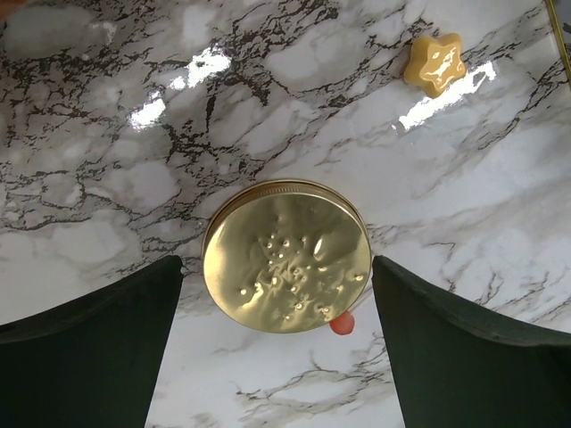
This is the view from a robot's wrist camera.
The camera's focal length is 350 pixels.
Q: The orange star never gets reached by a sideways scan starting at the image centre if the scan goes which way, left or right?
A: Left
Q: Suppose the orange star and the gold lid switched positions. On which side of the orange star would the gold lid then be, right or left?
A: Right
